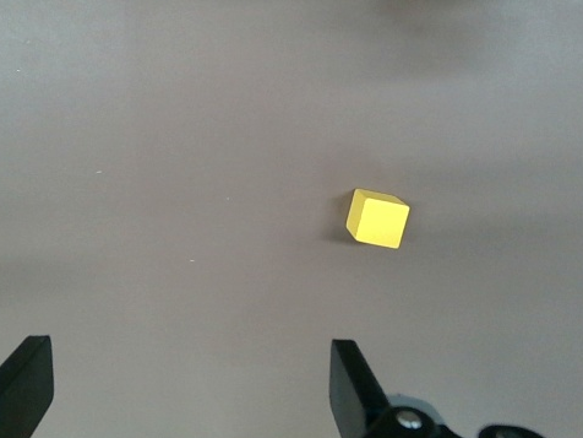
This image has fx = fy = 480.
the yellow block @ column 377, row 216 distance along gripper axis: 34.5 cm.
lateral correction for the yellow block @ column 377, row 216: Right.
